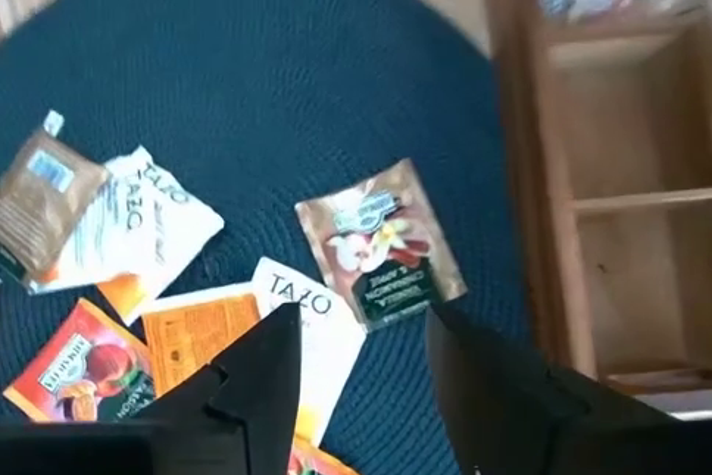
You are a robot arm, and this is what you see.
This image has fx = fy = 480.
Operator: The arm nudges the tea packet at (x=381, y=252) directly toward the tan-brown tea sachet at (x=50, y=181). In which image direction does the tea packet at (x=381, y=252) move, left or right?
Robot: Left.
Operator: If the tan-brown tea sachet at (x=50, y=181) and the tea packet at (x=381, y=252) swapped places, which one would move rightward in the picture, the tan-brown tea sachet at (x=50, y=181) or the tea packet at (x=381, y=252)?
Robot: The tan-brown tea sachet.
